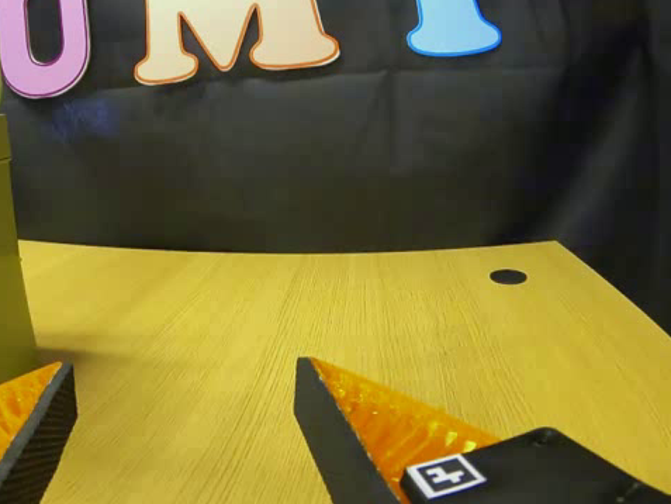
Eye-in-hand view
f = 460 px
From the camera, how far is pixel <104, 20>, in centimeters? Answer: 68.7
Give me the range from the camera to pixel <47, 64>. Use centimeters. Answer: 71.7
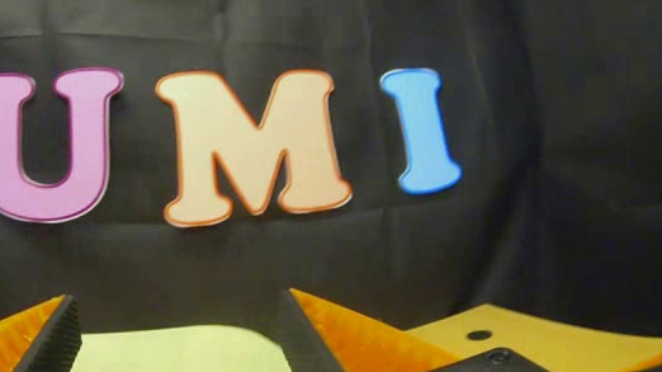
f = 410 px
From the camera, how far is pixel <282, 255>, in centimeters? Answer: 71.1
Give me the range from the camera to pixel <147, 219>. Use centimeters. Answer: 60.8
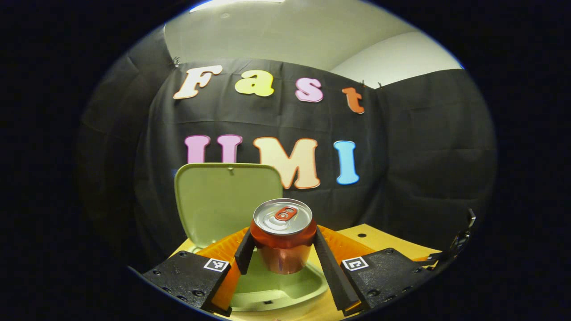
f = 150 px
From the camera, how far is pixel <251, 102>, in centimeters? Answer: 65.9
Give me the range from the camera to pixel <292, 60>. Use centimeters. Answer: 136.9
